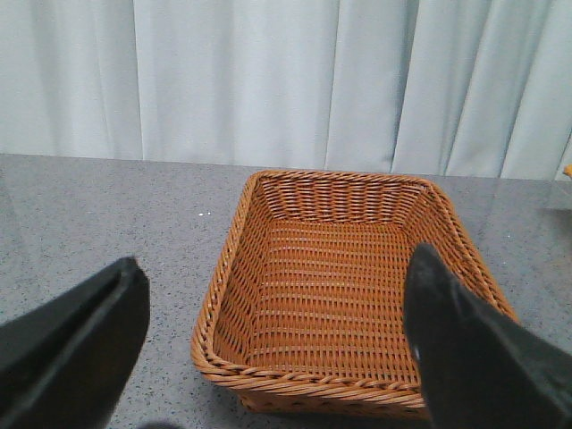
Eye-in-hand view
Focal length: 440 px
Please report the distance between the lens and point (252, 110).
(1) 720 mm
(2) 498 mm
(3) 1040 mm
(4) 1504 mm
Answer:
1
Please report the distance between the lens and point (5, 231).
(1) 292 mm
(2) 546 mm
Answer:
2
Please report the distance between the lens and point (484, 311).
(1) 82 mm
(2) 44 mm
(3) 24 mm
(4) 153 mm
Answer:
1
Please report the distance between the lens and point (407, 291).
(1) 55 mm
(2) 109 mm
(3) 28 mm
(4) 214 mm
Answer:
2
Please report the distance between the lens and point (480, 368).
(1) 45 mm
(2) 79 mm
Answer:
2
